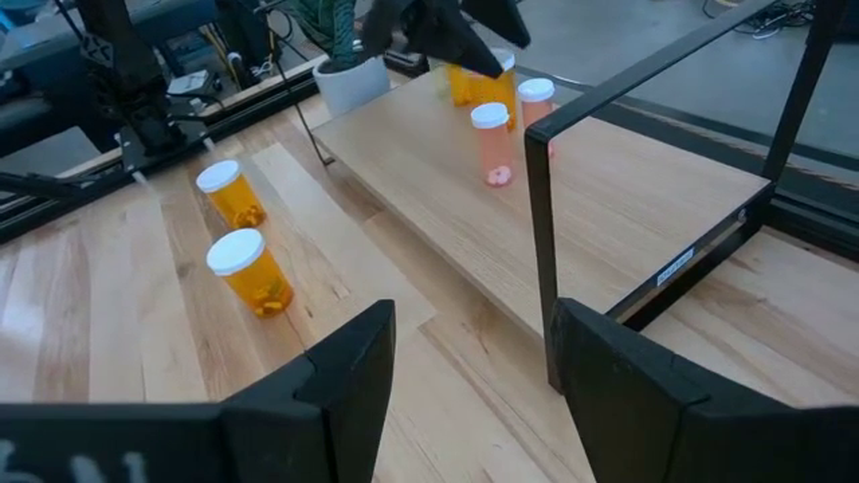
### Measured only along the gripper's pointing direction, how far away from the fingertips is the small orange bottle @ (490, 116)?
9.2 in

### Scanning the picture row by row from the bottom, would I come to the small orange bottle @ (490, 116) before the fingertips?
no

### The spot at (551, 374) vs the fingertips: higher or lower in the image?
lower

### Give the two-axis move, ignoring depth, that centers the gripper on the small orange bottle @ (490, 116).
1.1 in to the right; 1.2 in up

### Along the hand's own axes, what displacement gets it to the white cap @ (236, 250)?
6.5 in to the left; 2.7 in down; 8.6 in forward

